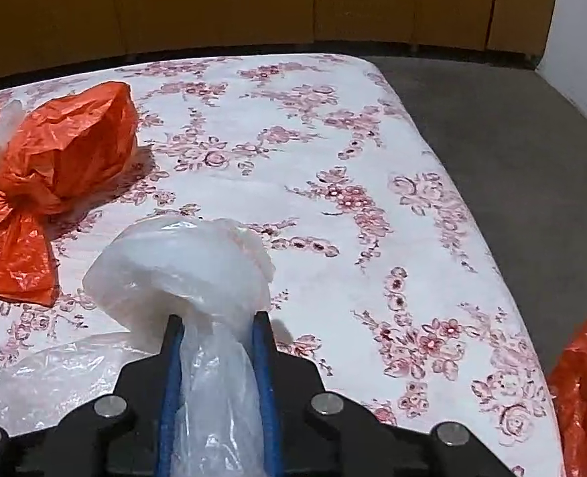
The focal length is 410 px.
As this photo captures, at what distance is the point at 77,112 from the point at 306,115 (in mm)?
156

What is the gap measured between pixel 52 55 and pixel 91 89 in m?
1.55

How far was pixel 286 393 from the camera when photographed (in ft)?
0.28

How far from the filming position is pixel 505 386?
0.15 m

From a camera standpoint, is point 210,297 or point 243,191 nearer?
point 210,297

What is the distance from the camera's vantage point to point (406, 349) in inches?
6.55

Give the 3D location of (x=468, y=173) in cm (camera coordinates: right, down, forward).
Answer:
(49.5, -17.3, 108.0)

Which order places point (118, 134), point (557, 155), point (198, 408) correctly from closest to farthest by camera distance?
point (198, 408)
point (118, 134)
point (557, 155)

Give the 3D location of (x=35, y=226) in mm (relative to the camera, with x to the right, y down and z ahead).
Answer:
(-129, -5, 180)

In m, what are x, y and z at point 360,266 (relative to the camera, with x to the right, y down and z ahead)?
(0.032, 0.013, 0.195)

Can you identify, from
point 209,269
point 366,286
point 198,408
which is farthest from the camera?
point 366,286

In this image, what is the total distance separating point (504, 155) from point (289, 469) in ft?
4.31

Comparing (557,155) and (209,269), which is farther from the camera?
(557,155)

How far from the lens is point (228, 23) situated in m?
1.39

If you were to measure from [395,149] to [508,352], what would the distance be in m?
0.15

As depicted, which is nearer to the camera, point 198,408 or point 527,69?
point 198,408

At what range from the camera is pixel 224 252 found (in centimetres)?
11.4

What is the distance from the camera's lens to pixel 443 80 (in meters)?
1.48

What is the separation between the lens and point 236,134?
268mm

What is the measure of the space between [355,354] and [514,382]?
75 millimetres

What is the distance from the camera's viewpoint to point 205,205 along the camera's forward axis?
0.722ft

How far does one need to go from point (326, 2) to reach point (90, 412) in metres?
1.61

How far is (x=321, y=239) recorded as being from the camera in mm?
206
